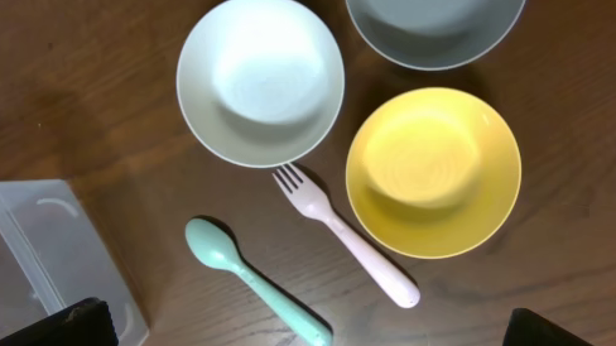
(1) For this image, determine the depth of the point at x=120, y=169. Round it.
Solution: 0.35 meters from the camera.
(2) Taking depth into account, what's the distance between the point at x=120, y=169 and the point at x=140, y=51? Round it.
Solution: Approximately 0.10 meters.
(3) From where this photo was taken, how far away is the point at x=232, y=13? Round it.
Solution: About 0.30 meters.
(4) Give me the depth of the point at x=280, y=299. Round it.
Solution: Roughly 0.35 meters from the viewpoint.
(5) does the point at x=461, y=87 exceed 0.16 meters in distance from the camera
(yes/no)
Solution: Yes.
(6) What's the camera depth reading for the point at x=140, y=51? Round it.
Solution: About 0.34 meters from the camera.
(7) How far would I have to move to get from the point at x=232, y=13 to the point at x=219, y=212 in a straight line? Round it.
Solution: ~0.16 meters
